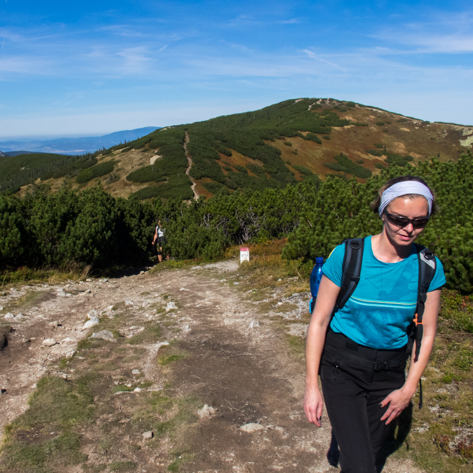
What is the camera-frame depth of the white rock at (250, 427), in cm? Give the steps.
Edge pixels: (240, 429), (262, 425)
Real size parallel to the image plane ≈ 18.5 cm
Size in pixels = √((262 - 240)² + (429 - 425)²) = 22 px
Focal length ≈ 420 px
Distance = focal length · real size / size in pixels = 420 · 18.5 / 22 = 353.2 cm
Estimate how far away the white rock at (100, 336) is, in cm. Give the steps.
Edge pixels: (89, 336), (115, 340)
Real size parallel to the image plane ≈ 36.2 cm
Size in pixels = √((115 - 89)² + (340 - 336)²) = 26 px
Distance = focal length · real size / size in pixels = 420 · 36.2 / 26 = 584.8 cm
